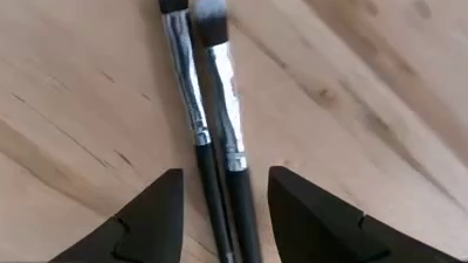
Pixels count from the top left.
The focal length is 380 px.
Q1. Along the direction of approach, how far does the black brush seen at (210, 11) lie ahead of the tips?
A1. about 1.3 centimetres

Q2. you need to point at the black brush seen at (210, 11) - up or down in your camera picture?
A2. up

Q3. How far should the hand move laterally to line up with the black brush seen at (210, 11)?
A3. 0.6 centimetres left

